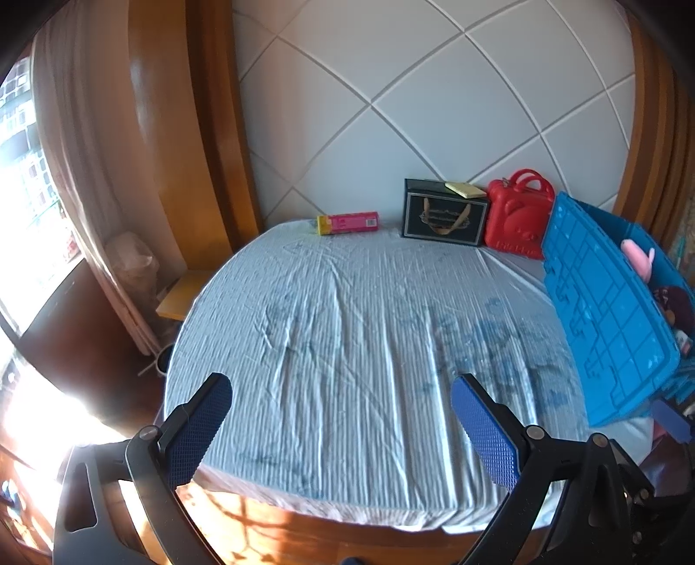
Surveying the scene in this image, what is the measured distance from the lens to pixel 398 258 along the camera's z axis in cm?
81.8

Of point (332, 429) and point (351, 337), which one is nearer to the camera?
point (332, 429)

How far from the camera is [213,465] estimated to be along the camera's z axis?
1.290 ft

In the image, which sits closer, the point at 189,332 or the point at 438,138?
the point at 189,332

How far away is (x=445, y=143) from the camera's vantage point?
2.472ft

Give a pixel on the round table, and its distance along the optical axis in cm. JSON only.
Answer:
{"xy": [347, 347], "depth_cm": 58.9}

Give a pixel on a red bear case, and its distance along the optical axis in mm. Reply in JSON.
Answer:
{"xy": [517, 217], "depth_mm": 703}

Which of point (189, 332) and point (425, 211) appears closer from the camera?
point (189, 332)

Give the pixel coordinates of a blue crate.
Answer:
(603,313)

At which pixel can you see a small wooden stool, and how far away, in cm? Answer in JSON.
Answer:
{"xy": [182, 295], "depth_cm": 102.8}

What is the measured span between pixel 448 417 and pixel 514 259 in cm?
64.0

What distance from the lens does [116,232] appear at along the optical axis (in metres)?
1.106

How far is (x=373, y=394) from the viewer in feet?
1.649

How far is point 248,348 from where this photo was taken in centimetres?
59.8

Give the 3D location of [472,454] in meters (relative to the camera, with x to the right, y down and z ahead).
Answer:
(0.239, 0.291, 0.390)

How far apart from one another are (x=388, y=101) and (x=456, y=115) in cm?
22.9

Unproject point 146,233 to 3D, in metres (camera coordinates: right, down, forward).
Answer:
(-1.096, -0.351, 1.175)

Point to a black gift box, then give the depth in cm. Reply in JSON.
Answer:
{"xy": [443, 217], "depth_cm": 81.2}

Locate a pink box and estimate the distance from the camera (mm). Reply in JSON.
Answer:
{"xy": [347, 223], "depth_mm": 901}

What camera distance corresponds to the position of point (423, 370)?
0.535 meters

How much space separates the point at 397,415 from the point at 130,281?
142.9 cm

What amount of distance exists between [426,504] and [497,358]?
36.1cm

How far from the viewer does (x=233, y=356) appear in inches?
22.87
